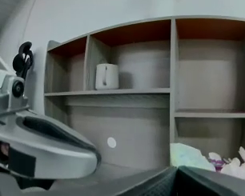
Point (232,155) lies at roughly 29 cm from the camera.
The distance from the camera to the white jug @ (105,76) is 44 cm.
The estimated depth of point (82,43) from the camera is 53 cm.
Of point (139,36) and point (122,70), the more remote from the camera is point (122,70).
Of the pair point (137,149) and point (194,70), the one farther out is point (137,149).
The distance between the lens and point (139,89) is 34 cm.
The distance of the white jug @ (105,76) from point (139,36) is about 19 cm.
